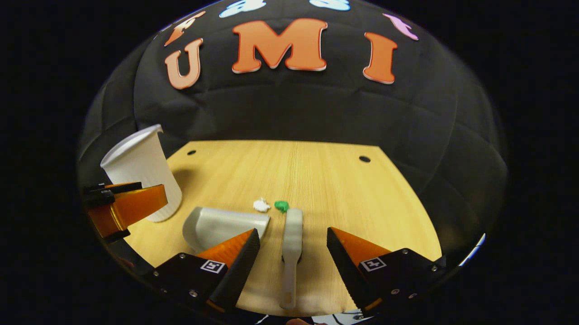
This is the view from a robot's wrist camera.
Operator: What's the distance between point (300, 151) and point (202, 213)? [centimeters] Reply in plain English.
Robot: Measured in 3D, the distance from point (300, 151) to point (202, 213) is 42.6 cm.
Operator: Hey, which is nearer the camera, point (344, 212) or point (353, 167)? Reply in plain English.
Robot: Comparing point (344, 212) with point (353, 167), the nearer to the camera is point (344, 212).
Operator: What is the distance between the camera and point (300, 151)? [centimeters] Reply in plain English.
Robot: Measured from the camera, point (300, 151) is 57.1 cm away.
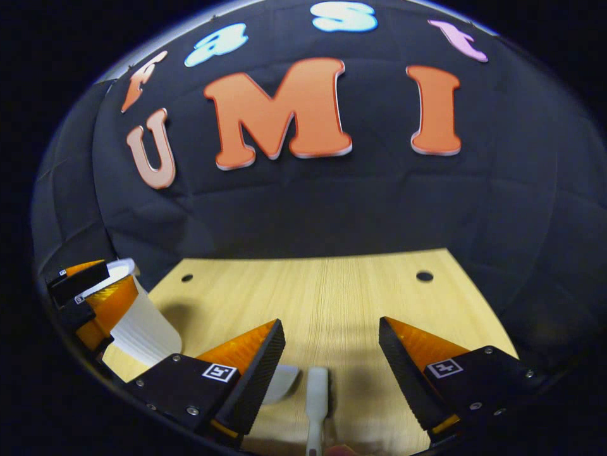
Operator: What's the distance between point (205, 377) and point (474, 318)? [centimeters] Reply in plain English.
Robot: Measured in 3D, the distance from point (205, 377) to point (474, 318) is 46.5 cm.
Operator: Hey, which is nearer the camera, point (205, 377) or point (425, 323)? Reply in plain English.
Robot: Comparing point (205, 377) with point (425, 323), the nearer to the camera is point (205, 377).
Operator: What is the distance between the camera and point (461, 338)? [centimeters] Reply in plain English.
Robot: Measured from the camera, point (461, 338) is 24.5 cm away.
